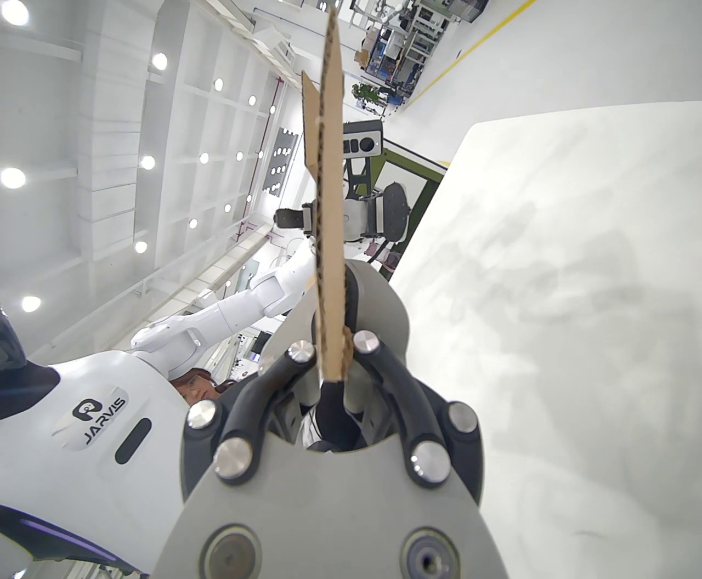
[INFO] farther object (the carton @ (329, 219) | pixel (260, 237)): Pixel (260, 237)
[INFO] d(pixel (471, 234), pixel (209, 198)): 688 cm
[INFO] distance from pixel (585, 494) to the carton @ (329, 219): 26 cm
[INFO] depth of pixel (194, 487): 5 cm
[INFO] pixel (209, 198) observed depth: 613 cm
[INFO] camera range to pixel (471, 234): 44 cm
